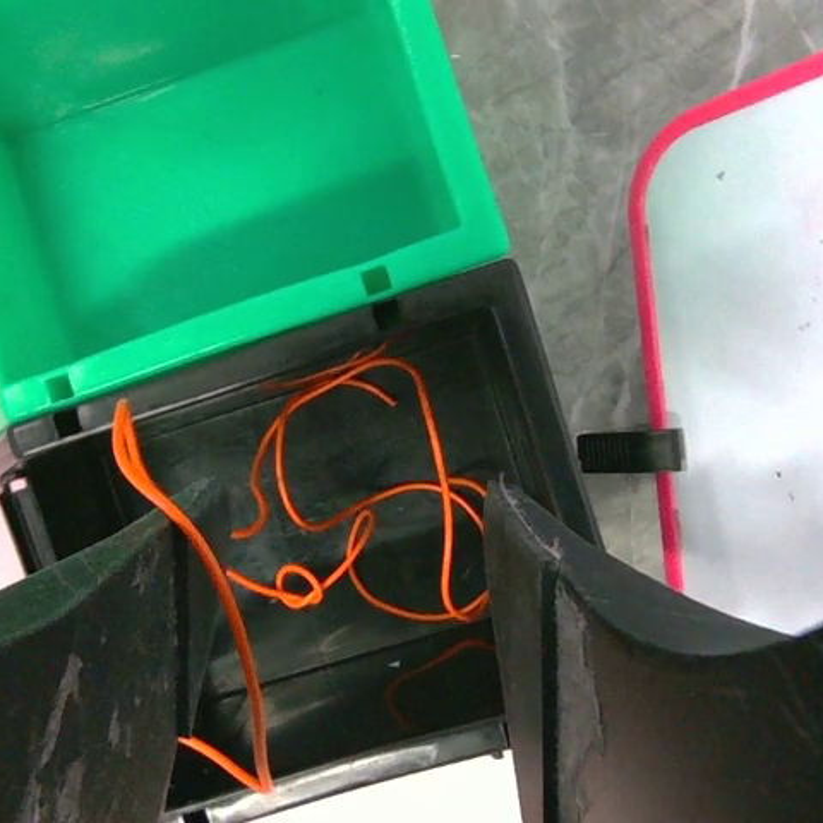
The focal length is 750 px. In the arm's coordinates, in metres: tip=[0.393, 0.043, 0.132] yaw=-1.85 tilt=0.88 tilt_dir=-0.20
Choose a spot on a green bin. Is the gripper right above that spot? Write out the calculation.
Green bin: at (191, 170)
Going straight down, the gripper lands at: (401, 462)
Gap right in the picture ~ -0.077 m
Gap up in the picture ~ 0.106 m
Picture right, in the arm's axes = (cos(yaw), sin(yaw)) = (cos(-1.85), sin(-1.85)) = (-0.276, -0.961)
Picture up, in the arm's axes = (-sin(yaw), cos(yaw)) = (0.961, -0.276)
Move = gap right * picture right + gap up * picture up = -0.077 * (-0.276, -0.961) + 0.106 * (0.961, -0.276) = (0.123, 0.045) m
Target = tip + move = (0.393, 0.043) + (0.123, 0.045) = (0.516, 0.088) m
Distance to move = sqrt(0.123**2 + 0.045**2) = 0.131 m
Lined up (within 0.02 m)? 0.131 >= 0.02, so no
